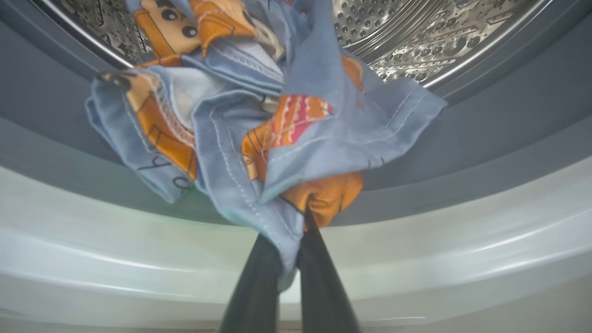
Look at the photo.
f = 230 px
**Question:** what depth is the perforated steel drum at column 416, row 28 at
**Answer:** Roughly 334 millimetres from the viewpoint.

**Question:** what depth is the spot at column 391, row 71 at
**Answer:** Roughly 342 millimetres from the viewpoint.

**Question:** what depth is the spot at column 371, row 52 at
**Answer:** Roughly 371 millimetres from the viewpoint.

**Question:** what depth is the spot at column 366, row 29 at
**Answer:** Roughly 359 millimetres from the viewpoint.

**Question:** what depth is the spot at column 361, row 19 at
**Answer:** Roughly 352 millimetres from the viewpoint.

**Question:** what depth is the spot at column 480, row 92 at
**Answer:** Roughly 130 millimetres from the viewpoint.

